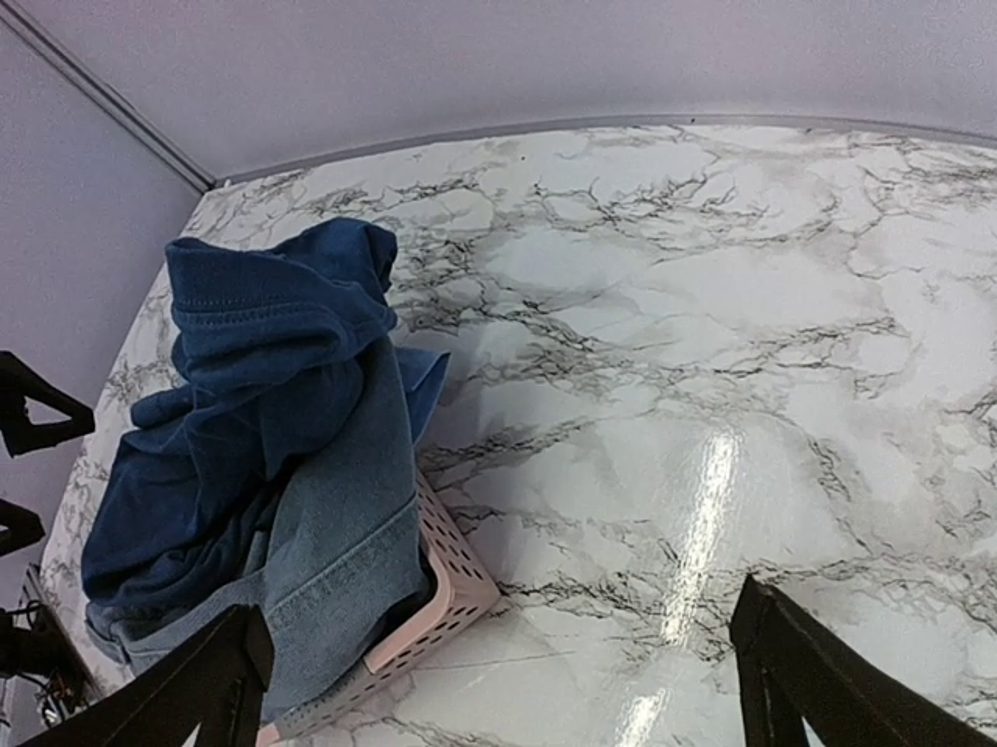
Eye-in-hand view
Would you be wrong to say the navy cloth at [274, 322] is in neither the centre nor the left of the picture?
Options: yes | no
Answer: yes
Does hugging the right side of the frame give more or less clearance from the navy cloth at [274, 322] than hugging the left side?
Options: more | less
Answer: more
